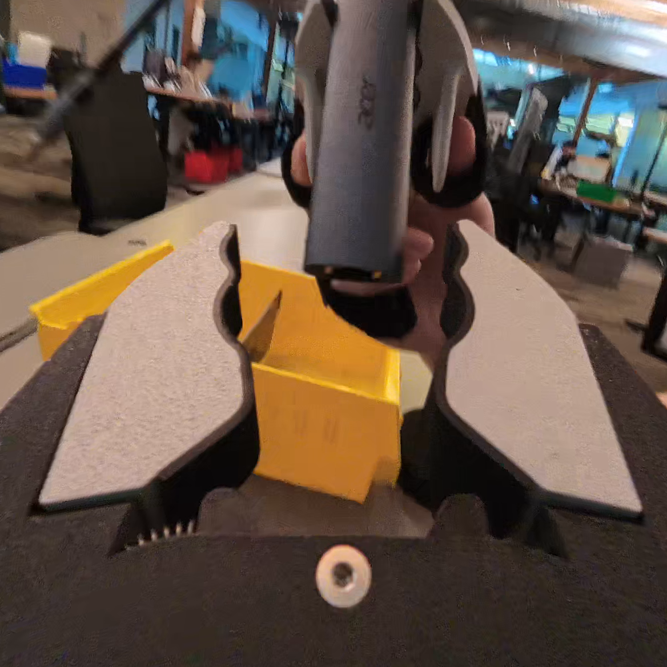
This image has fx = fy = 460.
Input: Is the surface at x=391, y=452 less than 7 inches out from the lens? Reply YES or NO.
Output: NO
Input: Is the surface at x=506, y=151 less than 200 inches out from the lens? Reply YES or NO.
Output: YES
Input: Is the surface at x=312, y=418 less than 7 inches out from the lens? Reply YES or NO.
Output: NO
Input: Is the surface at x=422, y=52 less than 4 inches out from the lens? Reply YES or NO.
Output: NO
